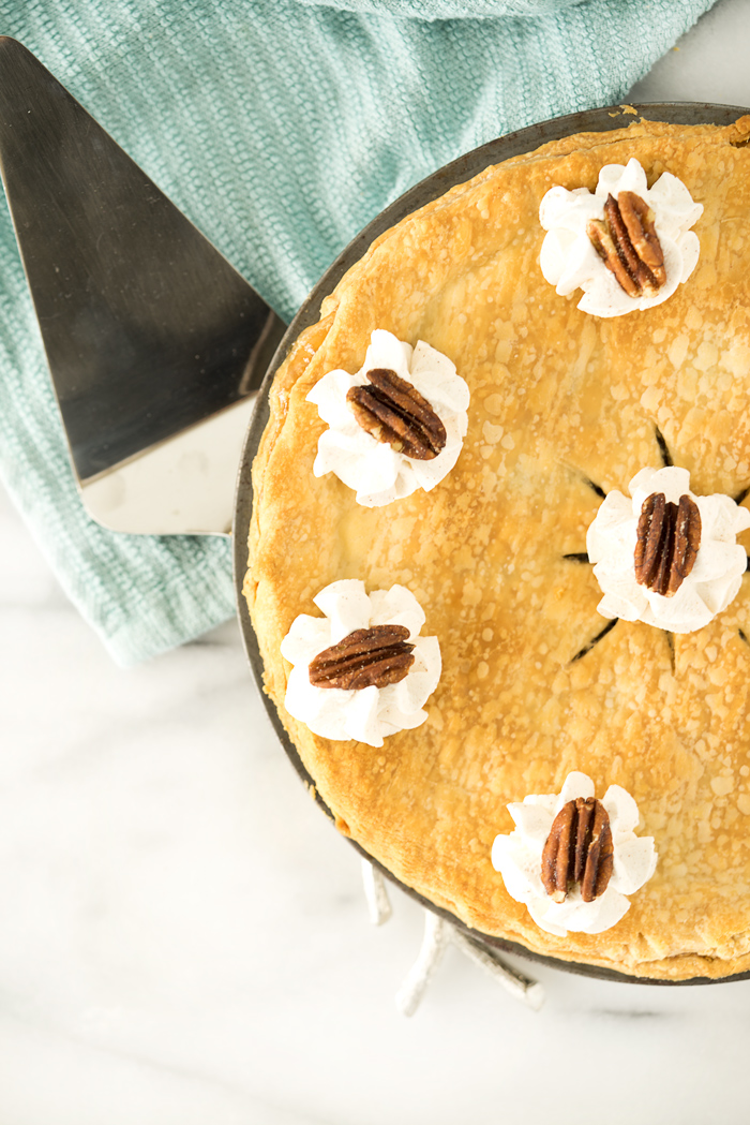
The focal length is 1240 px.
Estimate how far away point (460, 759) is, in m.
0.347
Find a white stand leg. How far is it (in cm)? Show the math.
Position in the image: (423, 964)
Opposite edges: (404, 1014), (440, 918)
Apparent size = √((440 - 404)² + (1014 - 918)²) = 103 px
Actual size ≈ 3.5 cm
Distance from the camera = focal length · actual size / apparent size = 1240 · 3.5 / 103 = 42.1 cm
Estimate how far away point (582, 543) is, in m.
0.352
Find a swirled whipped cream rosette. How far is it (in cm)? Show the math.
Position in the image: (390, 420)
Opposite edges: (353, 486), (435, 349)
Apparent size = √((435 - 353)² + (486 - 349)²) = 160 px
Actual size ≈ 4.2 cm
Distance from the camera = focal length · actual size / apparent size = 1240 · 4.2 / 160 = 32.5 cm
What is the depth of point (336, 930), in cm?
44.5
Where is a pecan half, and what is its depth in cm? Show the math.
Position in the image: (630, 245)
Opposite edges: (610, 195), (649, 296)
Apparent size = √((649 - 610)² + (296 - 195)²) = 108 px
Actual size ≈ 2.8 cm
Distance from the camera = focal length · actual size / apparent size = 1240 · 2.8 / 108 = 32.1 cm
